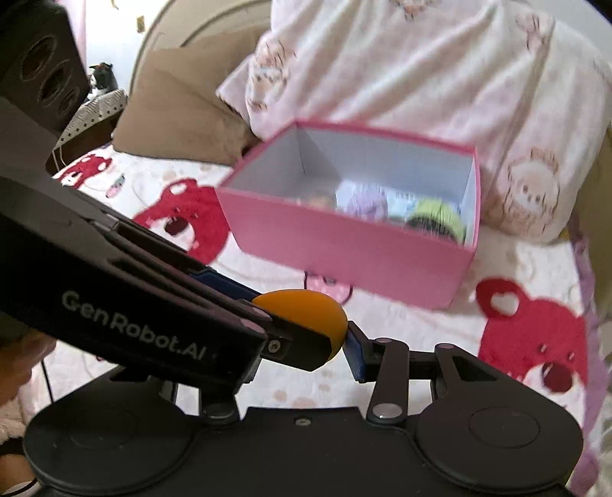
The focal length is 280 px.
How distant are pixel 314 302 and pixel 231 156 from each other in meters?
0.468

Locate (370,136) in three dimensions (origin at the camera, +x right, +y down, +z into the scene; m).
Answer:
(0.104, -0.192, 0.383)

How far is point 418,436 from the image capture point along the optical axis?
4.8 centimetres

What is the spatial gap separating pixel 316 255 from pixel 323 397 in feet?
0.503

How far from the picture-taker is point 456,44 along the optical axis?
0.268 meters

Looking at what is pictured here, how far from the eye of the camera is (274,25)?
39.1cm

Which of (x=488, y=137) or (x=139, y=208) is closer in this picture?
(x=488, y=137)

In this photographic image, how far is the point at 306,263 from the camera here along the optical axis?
0.339 metres

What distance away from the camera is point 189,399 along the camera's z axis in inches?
9.61

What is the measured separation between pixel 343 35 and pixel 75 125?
1.406 meters

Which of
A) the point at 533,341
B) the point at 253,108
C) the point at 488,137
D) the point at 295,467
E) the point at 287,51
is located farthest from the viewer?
the point at 253,108

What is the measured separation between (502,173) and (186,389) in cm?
48.4

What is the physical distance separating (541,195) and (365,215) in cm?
27.1

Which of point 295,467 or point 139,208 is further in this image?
point 139,208

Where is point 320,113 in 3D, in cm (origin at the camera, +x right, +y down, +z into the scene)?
(3.3, -25.4, 42.7)

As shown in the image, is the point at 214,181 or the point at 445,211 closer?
the point at 445,211

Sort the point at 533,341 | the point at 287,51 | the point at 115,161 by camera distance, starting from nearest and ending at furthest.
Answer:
the point at 533,341 → the point at 287,51 → the point at 115,161

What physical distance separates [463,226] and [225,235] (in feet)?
1.070

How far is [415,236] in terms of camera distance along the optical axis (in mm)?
230

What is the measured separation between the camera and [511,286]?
28.8 cm

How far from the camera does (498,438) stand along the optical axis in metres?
0.039

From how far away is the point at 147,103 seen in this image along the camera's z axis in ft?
2.061

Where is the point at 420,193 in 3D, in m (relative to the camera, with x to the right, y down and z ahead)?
(0.188, -0.114, 0.410)
